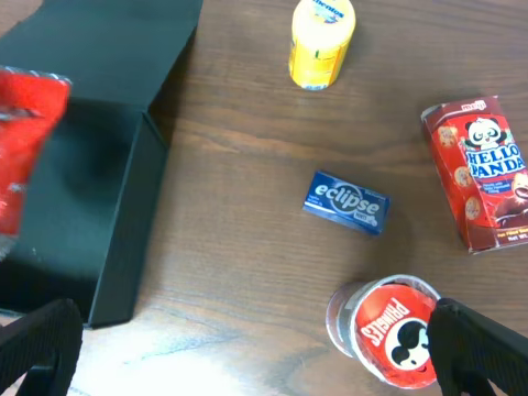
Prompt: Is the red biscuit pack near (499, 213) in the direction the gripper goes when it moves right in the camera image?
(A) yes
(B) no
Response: A

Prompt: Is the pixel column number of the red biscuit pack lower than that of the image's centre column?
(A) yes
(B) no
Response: B

